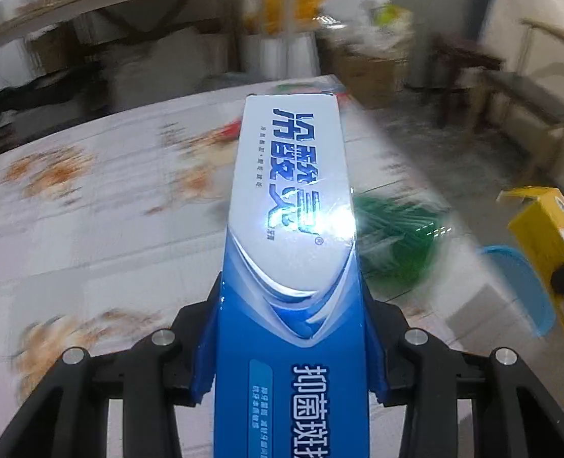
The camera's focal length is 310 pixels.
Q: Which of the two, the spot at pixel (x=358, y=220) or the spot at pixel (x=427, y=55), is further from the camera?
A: the spot at pixel (x=427, y=55)
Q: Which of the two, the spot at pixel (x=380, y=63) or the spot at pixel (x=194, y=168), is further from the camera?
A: the spot at pixel (x=380, y=63)
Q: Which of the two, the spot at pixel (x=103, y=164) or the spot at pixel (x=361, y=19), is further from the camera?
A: the spot at pixel (x=361, y=19)
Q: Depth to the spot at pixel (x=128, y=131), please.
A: approximately 45.4 centimetres
